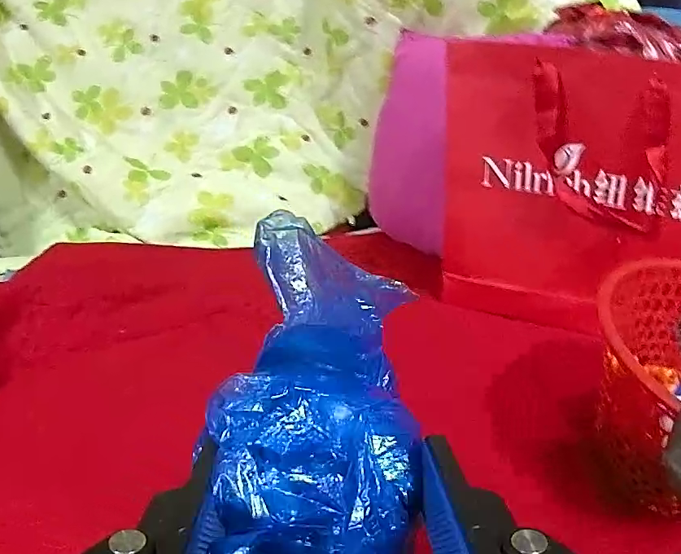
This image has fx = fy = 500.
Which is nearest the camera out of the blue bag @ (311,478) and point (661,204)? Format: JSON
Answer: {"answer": "blue bag @ (311,478)"}
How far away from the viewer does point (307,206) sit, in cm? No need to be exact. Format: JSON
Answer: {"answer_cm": 105}
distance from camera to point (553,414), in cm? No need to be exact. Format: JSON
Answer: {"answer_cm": 44}
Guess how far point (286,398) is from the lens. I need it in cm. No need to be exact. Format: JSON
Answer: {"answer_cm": 11}
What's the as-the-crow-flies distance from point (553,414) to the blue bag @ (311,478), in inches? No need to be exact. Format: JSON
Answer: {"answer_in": 16}
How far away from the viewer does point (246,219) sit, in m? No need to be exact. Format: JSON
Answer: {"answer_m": 1.01}
